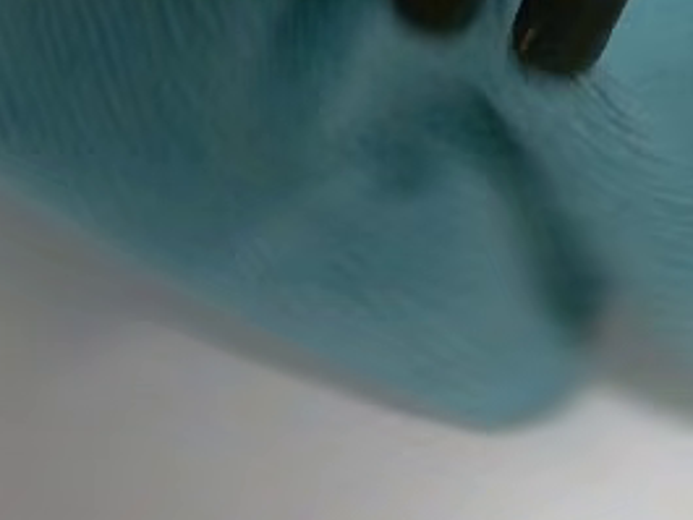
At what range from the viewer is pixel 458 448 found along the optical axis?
0.821 feet

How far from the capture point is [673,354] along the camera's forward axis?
0.289 metres

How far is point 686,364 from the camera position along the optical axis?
291 mm

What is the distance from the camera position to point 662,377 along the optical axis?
0.938ft
